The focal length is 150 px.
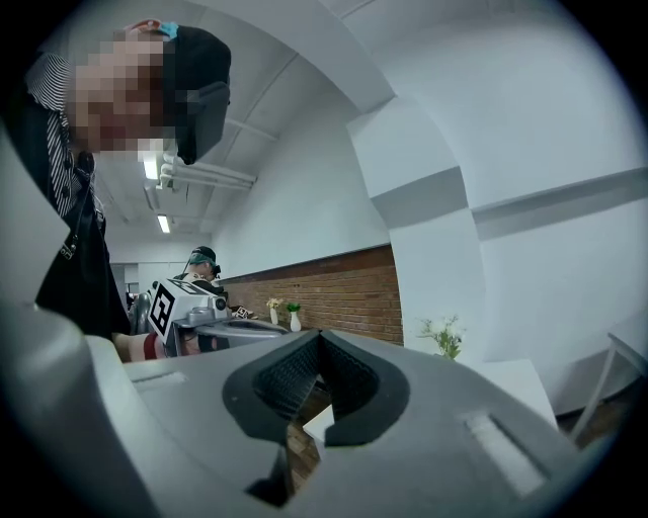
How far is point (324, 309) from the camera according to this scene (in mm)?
1354

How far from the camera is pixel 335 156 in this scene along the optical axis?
3.413ft

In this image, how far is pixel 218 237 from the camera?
357.9 centimetres

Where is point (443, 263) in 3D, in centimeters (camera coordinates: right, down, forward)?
(56.2, 3.2, 58.2)

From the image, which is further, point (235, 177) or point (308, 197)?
point (235, 177)

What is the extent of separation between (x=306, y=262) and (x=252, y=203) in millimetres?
1337

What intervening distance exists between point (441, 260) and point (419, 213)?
0.779ft

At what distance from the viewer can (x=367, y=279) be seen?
106.2cm

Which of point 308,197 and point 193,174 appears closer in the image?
point 308,197

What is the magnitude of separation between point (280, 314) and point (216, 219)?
130.20 inches

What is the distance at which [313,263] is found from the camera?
4.687 feet

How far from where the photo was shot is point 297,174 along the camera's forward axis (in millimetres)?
1345

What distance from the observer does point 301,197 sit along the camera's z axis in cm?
131.2

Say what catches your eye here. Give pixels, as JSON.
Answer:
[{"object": "white desk", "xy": [506, 382]}]

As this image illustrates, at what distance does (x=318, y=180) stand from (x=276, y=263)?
941 millimetres

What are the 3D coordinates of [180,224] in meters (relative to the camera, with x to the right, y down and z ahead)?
(-3.778, -0.880, 3.223)

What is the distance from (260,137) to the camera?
1.572 m

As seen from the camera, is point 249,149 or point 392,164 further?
point 249,149
